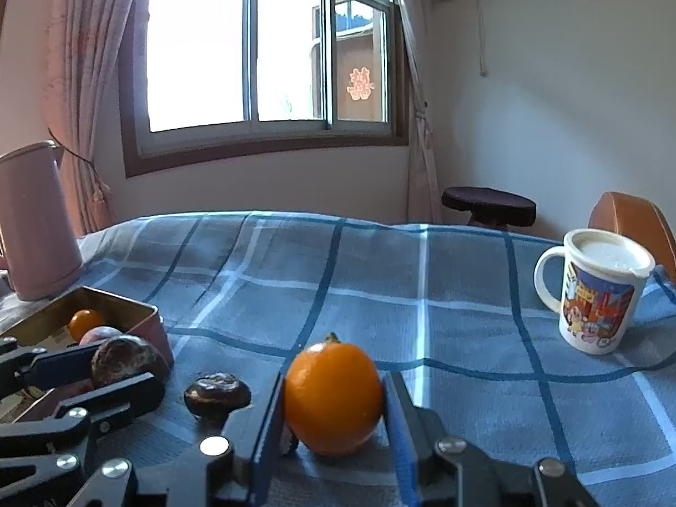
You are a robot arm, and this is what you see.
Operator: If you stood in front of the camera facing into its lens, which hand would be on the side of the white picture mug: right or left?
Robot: left
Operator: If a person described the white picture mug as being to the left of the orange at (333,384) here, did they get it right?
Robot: no
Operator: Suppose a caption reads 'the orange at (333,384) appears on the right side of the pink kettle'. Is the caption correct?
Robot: yes
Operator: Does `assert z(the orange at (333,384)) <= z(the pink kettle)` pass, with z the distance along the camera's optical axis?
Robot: yes
